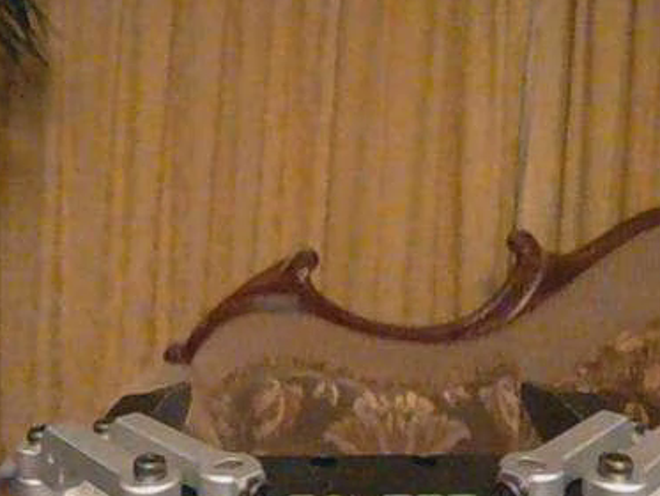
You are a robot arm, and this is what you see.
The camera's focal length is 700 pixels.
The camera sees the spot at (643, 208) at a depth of 229 centimeters.
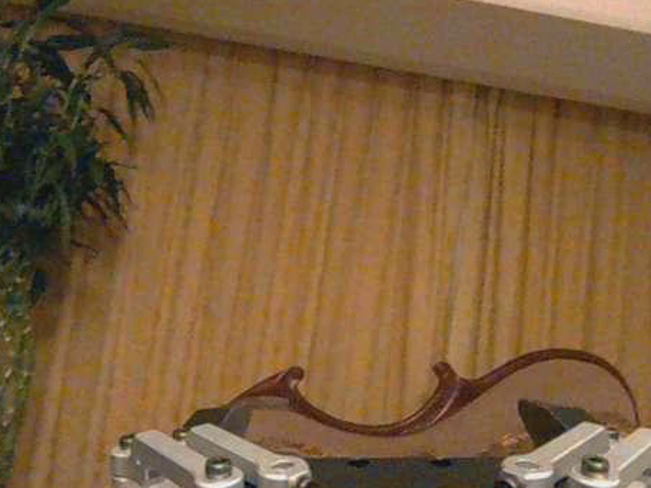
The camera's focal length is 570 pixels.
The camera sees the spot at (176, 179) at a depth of 264 centimeters.
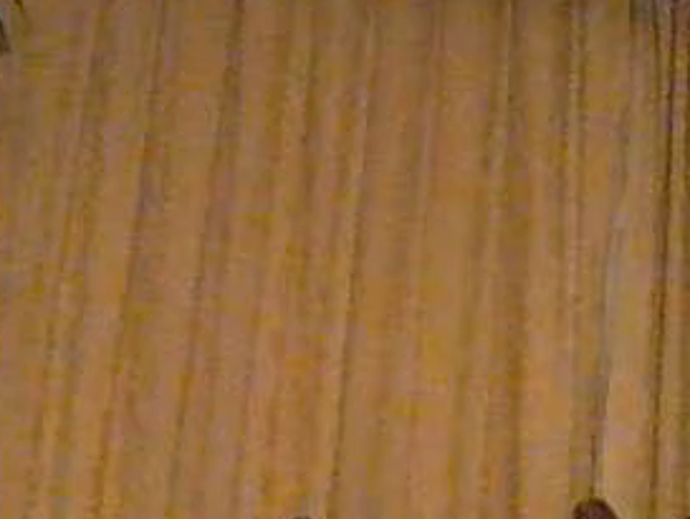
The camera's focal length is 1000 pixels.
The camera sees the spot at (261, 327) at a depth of 238 centimeters.
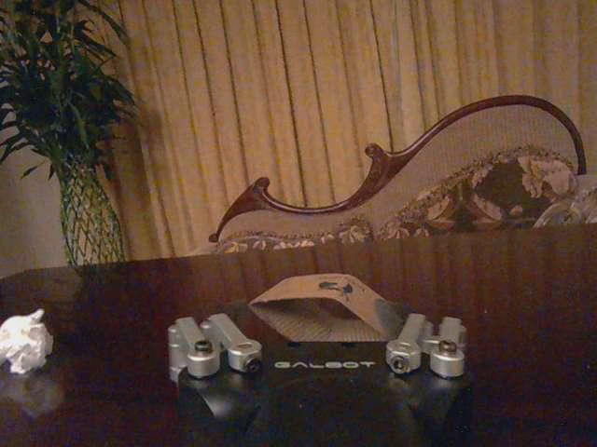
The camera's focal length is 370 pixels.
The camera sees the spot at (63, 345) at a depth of 34 centimeters.
